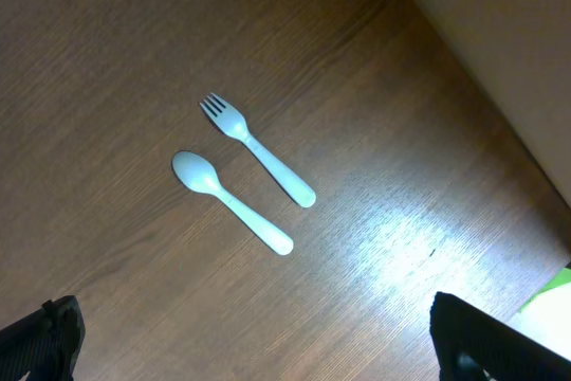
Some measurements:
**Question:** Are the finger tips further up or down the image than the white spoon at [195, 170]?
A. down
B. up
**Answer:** A. down

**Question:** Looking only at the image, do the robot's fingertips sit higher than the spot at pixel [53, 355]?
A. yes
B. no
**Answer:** A. yes

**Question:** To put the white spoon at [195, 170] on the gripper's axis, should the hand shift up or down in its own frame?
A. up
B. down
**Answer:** B. down

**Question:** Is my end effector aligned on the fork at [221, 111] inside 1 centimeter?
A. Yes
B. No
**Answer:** B. No

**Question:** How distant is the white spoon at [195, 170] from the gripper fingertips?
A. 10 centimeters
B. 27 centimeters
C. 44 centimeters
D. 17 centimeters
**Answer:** B. 27 centimeters

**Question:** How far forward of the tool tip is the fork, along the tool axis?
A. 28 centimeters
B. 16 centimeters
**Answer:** A. 28 centimeters

